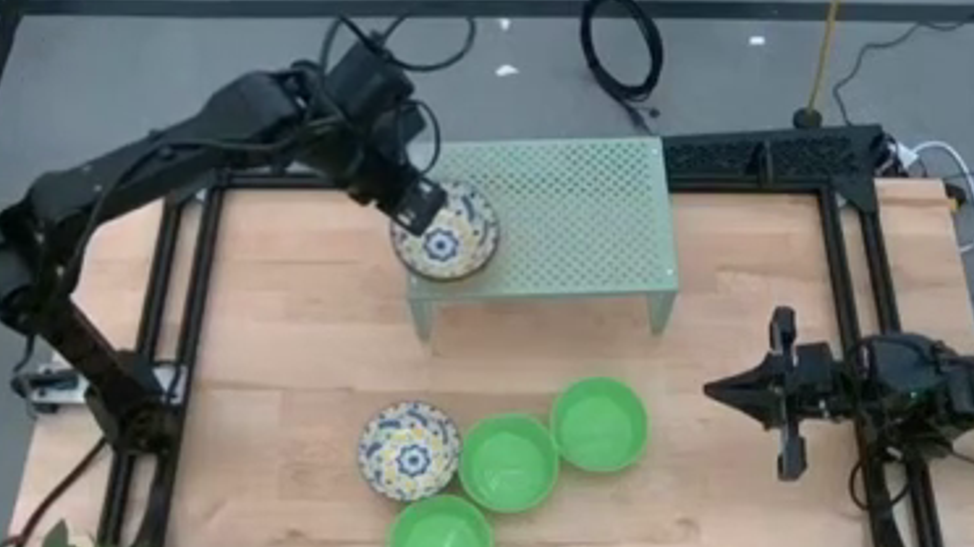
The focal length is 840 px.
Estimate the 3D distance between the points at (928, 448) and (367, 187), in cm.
66.5
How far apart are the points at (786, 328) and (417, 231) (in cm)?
40.3
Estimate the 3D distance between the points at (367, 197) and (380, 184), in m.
0.020
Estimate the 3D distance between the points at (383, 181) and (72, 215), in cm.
30.5
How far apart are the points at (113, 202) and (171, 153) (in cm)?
6.1
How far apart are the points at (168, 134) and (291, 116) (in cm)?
10.3
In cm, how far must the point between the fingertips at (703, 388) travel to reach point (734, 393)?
3.4
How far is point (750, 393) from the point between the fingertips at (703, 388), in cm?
5.0
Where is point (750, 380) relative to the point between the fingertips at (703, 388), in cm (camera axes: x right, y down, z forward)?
4.6, -1.0, -1.6
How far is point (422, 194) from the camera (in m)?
0.838
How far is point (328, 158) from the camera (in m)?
0.793
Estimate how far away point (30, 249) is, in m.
0.705
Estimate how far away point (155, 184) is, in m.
0.694
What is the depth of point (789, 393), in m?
0.867
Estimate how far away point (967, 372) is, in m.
0.845
